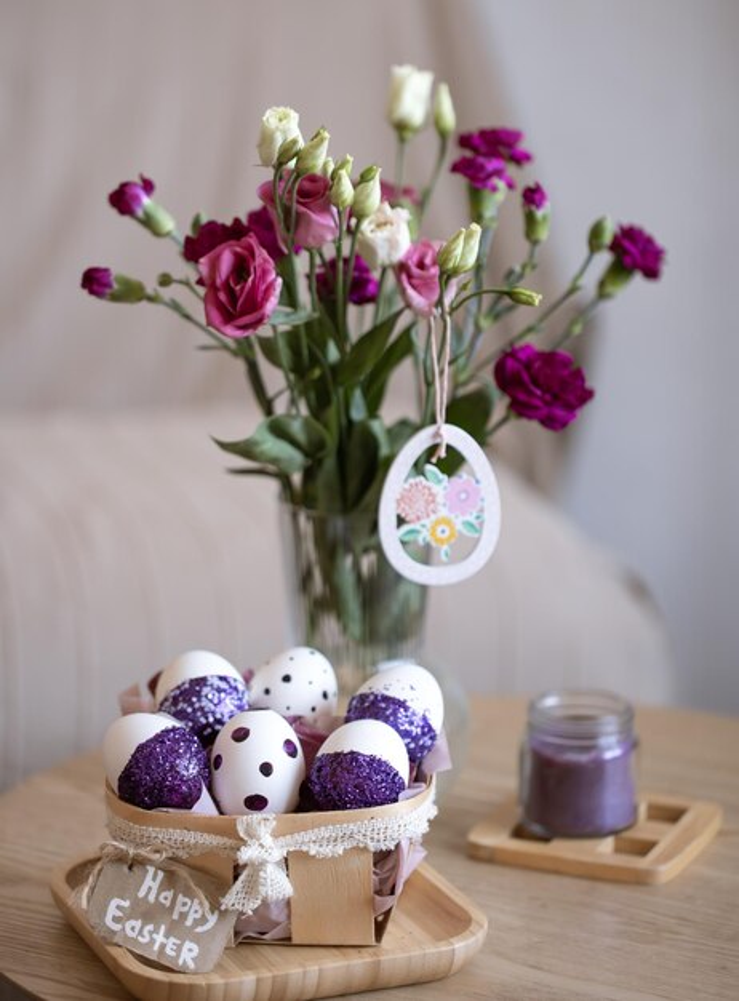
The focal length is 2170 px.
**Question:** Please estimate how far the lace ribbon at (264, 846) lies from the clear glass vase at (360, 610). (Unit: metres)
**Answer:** Approximately 0.26m.

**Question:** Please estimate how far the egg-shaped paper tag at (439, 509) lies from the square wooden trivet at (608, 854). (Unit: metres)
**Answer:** Approximately 0.22m.

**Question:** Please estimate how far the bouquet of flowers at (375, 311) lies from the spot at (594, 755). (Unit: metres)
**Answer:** Approximately 0.28m.

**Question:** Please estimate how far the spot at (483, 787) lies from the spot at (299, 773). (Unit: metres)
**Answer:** Approximately 0.29m.

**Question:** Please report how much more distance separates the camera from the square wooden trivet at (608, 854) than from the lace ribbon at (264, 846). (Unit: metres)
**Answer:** The gap is 0.17m.

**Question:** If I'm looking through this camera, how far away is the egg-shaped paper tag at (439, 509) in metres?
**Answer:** The depth is 1.17m.

